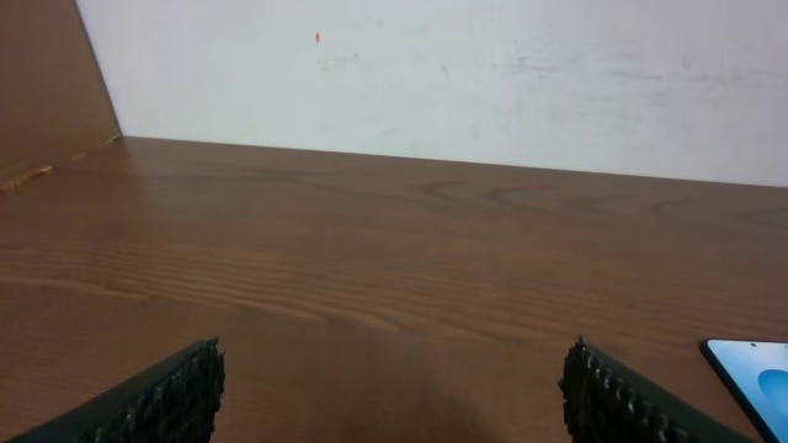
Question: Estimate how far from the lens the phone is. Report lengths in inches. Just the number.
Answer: 11.5

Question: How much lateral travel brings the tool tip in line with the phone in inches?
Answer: right by 10.2

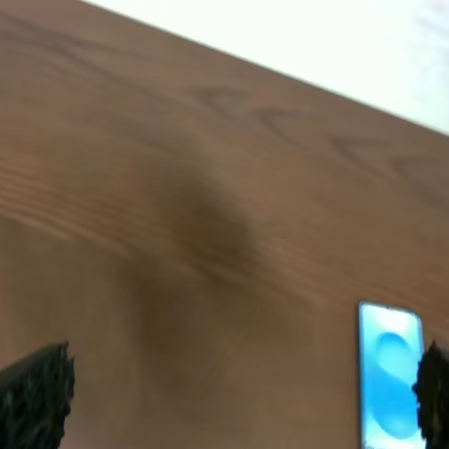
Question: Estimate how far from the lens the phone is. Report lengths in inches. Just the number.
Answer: 17.1

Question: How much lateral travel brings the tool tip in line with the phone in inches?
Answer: right by 6.0

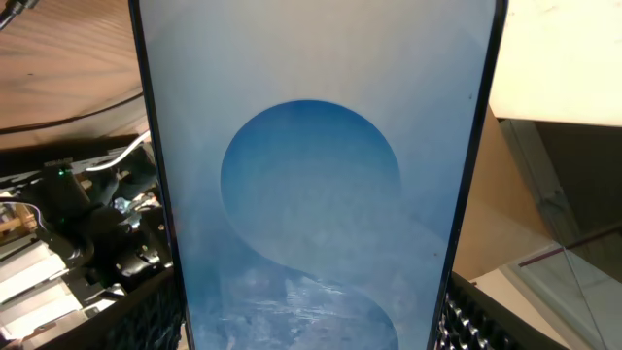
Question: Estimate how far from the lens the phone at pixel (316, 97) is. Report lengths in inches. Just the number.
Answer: 2.7

